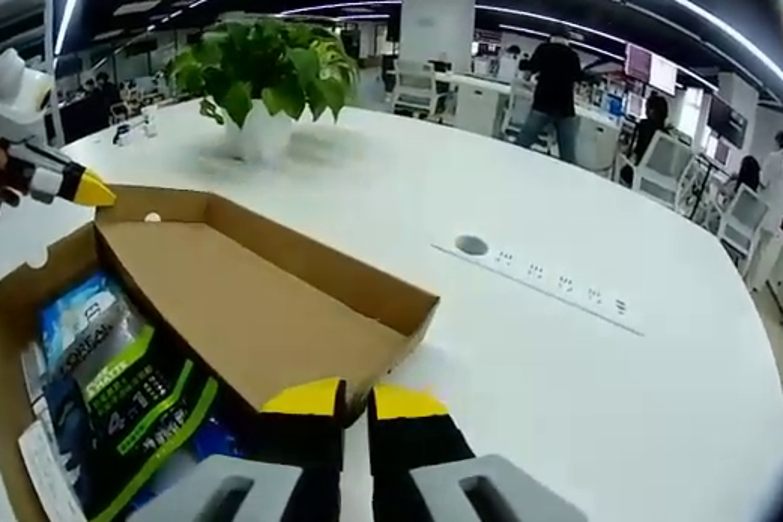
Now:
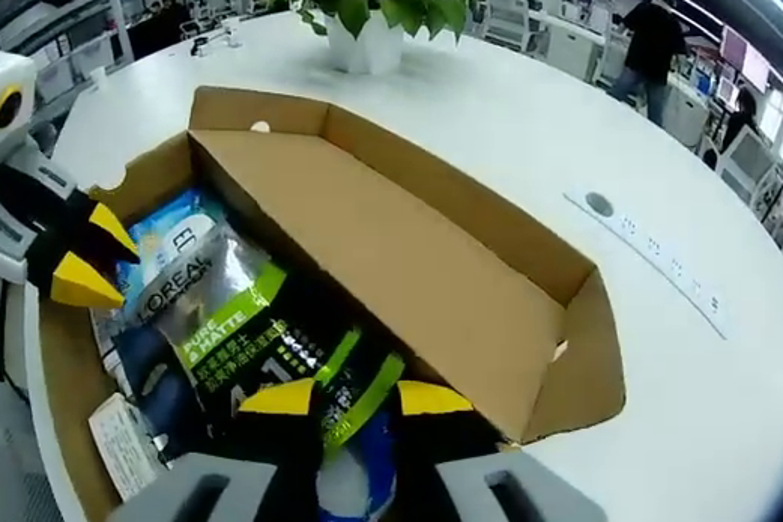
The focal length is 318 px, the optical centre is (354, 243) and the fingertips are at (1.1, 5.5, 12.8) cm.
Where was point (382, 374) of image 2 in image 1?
[202, 398]
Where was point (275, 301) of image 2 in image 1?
[146, 352]
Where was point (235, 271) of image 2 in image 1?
[126, 332]
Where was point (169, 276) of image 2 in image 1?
[82, 339]
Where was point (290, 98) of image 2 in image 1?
[177, 191]
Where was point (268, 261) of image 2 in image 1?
[146, 323]
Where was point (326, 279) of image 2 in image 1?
[180, 339]
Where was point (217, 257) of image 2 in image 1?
[116, 324]
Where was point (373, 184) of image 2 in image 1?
[237, 260]
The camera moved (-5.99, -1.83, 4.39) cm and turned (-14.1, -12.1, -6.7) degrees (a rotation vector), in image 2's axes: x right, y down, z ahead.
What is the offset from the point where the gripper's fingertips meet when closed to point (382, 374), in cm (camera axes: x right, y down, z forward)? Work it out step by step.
Match in image 1: (202, 398)
Lens distortion: too large to triangulate
Depth ~ 11.4 cm
Right of the camera ~ 1.1 cm
Down from the camera ~ 5.0 cm
Offset = (right, down, depth) - fingertips = (1.1, 5.0, 11.4) - (1.1, 5.5, 12.8) = (0.0, -0.5, -1.4) cm
Between the fingers? yes
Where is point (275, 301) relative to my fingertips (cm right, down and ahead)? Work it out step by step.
Match in image 1: (146, 352)
Lens distortion: too large to triangulate
Depth ~ 15.4 cm
Right of the camera = (x - centre x) * depth / focal length = (275 - 354) * 15.4 / 318 = -3.8 cm
Down from the camera = (y - centre y) * depth / focal length = (301 - 243) * 15.4 / 318 = 2.8 cm
Offset = (right, down, depth) - fingertips = (-3.8, 2.8, 15.4) - (1.1, 5.5, 12.8) = (-4.9, -2.7, 2.6) cm
Between the fingers? no
